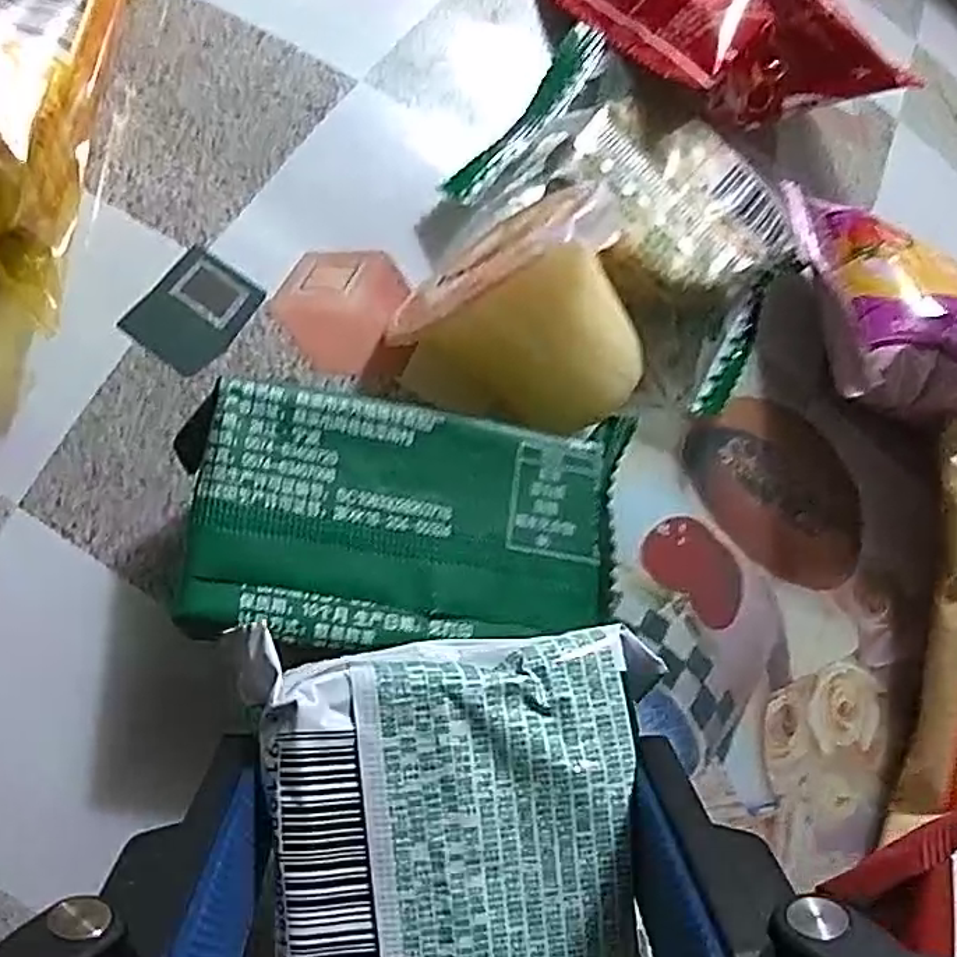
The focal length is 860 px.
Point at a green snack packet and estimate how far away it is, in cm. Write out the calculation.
Location: (343, 519)
Edge pixels: (192, 504), (607, 556)
Size in pixels = sqrt((607 - 192)^2 + (556 - 504)^2) = 418 px
True size: about 6.8 cm
Distance = focal length * true size / size in pixels = 860 * 6.8 / 418 = 14.0 cm
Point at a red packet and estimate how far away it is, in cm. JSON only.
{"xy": [738, 23], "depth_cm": 16.8}
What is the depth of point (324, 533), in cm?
13.1
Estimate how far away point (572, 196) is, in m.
0.143
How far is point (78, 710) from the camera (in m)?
0.139
